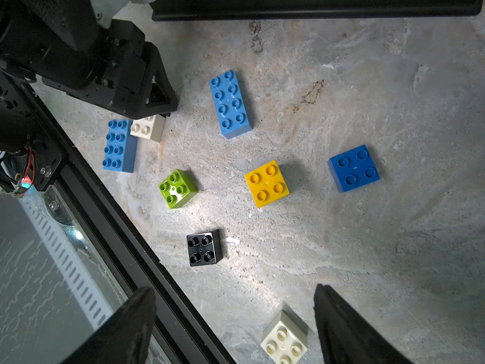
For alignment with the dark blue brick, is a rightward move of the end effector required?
yes

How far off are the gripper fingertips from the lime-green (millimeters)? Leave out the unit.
151

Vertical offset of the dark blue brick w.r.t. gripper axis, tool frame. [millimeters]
up: 16

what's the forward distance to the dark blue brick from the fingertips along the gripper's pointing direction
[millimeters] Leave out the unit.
105

